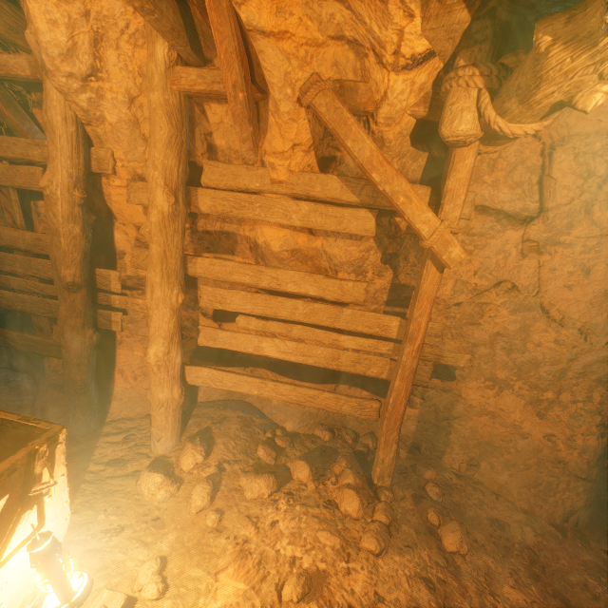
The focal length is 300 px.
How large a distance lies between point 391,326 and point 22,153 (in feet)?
14.4

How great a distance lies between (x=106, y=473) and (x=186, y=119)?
3818 millimetres

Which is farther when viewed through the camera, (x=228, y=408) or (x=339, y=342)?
(x=228, y=408)

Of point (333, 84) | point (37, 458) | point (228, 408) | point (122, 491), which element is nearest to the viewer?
point (37, 458)

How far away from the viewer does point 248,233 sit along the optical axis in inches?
140

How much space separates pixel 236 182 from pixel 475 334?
3167 millimetres

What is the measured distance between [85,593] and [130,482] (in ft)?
5.77

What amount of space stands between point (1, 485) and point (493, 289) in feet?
13.6

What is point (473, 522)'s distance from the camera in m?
3.32

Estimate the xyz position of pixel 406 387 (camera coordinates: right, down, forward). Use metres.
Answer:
(1.03, 0.84, 3.07)

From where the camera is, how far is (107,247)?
3.79 m

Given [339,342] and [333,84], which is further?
[339,342]

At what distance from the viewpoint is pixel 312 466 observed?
3.58m

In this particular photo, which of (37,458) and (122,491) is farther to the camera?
(122,491)

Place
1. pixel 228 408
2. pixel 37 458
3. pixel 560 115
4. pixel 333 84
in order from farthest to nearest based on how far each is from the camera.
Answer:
1. pixel 228 408
2. pixel 560 115
3. pixel 333 84
4. pixel 37 458

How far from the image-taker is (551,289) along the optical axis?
3207 millimetres

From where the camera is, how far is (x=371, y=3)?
1.94 m

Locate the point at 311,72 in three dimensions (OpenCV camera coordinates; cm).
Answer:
(6, -182, 239)

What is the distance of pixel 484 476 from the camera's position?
3.64 meters

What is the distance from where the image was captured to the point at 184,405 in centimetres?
441

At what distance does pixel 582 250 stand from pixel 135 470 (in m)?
5.24

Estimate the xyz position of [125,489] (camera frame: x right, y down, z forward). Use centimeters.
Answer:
(-186, 194, 318)

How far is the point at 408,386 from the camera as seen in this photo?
307 cm
